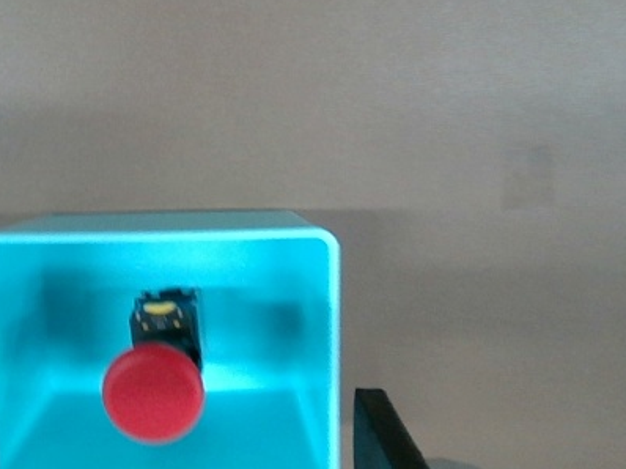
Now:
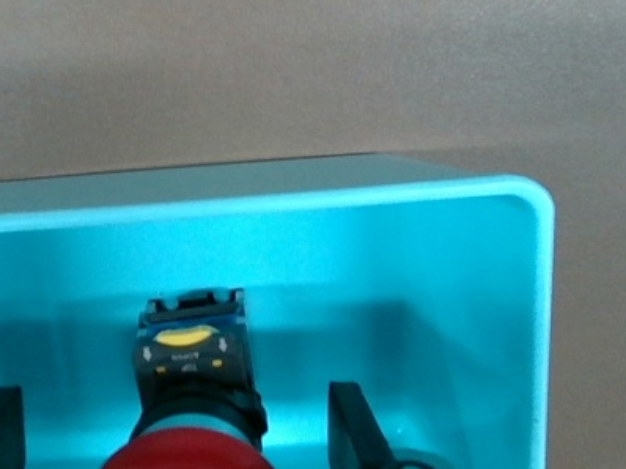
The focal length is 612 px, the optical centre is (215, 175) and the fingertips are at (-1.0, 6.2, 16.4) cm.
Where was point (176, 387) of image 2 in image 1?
[152, 336]
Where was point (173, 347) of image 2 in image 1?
[153, 313]
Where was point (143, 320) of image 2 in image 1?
[137, 301]
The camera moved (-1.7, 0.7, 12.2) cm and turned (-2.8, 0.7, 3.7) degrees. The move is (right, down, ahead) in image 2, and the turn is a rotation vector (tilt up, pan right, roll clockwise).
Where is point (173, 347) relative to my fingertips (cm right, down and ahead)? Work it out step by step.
Match in image 1: (153, 313)
Lens distortion: small
Corrected for the turn = (153, 313) rotated by (2.8, -0.7, -3.7) degrees = (154, 286)
Parallax in y = 286 − 347 = -61 px
Pixels from centre = 286 − 175 = 111 px
Depth = (focal length × move down − pixels from centre × move ahead) / parallax = (612 × 0.7 − 111 × 12.2) / (-61) = (428.4 − 1354.2) / (-61) = -925.8 / (-61) = 15.2 cm
Right of the camera = (x − centre x) × depth / focal length = (173 − 215) × 15.2 / 612 = -1.0 cm
Down from the camera = (y − centre y) × depth / focal length = (347 − 175) × 15.2 / 612 = 4.3 cm
From the fingertips = (right, down, depth) − fingertips = (-1.0, 4.3, 15.2) − (-1.0, 6.2, 16.4) = (0.0, -1.9, -1.2) cm
Between the fingers? no
